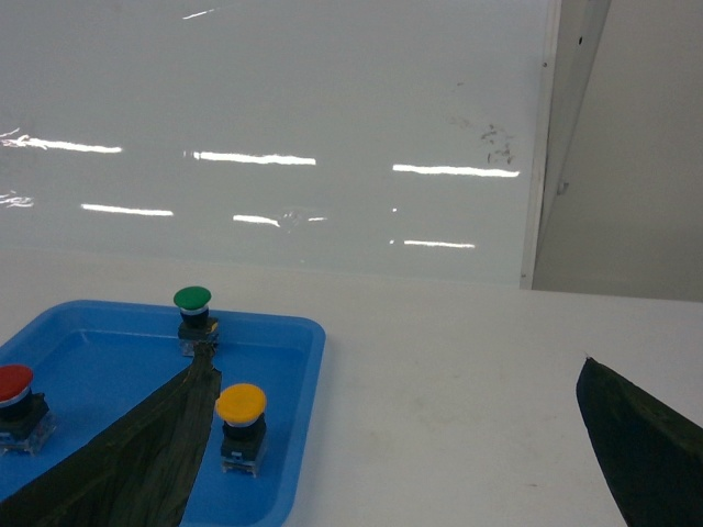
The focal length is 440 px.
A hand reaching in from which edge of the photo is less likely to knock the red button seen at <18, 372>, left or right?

Right

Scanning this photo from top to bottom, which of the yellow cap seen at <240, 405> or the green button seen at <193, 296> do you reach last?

The yellow cap

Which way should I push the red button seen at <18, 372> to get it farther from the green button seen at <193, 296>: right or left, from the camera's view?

Left

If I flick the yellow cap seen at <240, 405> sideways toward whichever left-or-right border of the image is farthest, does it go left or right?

Right

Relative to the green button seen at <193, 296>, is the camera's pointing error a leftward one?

No

